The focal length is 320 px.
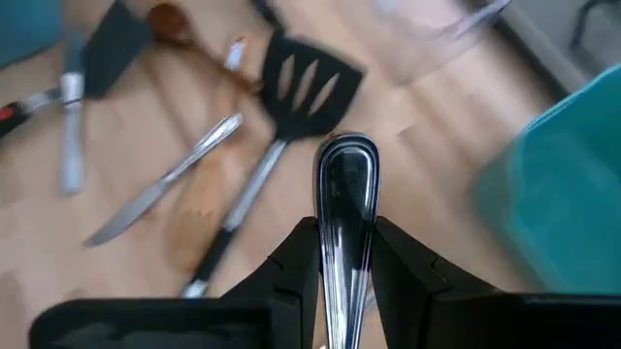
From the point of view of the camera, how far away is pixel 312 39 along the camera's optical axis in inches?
16.12

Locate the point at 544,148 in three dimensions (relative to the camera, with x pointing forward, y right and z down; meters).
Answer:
(0.361, 0.267, -0.031)

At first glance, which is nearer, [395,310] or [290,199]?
[395,310]

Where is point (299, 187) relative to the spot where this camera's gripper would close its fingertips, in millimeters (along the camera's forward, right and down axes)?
(252, -30, -5)

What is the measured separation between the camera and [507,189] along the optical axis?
0.253m

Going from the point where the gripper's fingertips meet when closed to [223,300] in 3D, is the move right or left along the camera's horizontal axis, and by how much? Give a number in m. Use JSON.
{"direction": "left", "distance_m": 0.021}

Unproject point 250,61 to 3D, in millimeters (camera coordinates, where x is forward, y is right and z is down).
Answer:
(401, -84, -146)

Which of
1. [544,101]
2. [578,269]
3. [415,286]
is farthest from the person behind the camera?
[544,101]

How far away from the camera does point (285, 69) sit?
36.4 cm

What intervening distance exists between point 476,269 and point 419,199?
3.80 inches

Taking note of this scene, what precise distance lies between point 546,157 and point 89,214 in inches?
20.97

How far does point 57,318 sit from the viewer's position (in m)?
0.034

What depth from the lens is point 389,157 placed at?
0.370m

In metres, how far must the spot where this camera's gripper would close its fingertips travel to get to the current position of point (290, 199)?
0.252

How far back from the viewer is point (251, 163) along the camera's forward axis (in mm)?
369

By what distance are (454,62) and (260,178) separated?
0.935 ft

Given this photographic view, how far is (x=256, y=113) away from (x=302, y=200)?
12.1 cm

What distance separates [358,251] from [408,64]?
35.6 centimetres

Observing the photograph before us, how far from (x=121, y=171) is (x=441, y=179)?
1.236 ft

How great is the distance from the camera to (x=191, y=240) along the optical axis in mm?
341

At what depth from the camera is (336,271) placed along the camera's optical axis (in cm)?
10.1

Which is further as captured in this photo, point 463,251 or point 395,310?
point 463,251

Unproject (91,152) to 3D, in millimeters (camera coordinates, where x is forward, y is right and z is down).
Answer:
(376, -272, -28)

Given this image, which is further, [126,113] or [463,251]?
[126,113]

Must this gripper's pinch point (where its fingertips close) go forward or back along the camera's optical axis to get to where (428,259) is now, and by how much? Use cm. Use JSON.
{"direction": "back", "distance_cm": 3.6}

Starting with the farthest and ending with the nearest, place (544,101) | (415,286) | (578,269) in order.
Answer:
(544,101)
(578,269)
(415,286)

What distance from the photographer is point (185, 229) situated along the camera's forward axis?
13.56 inches
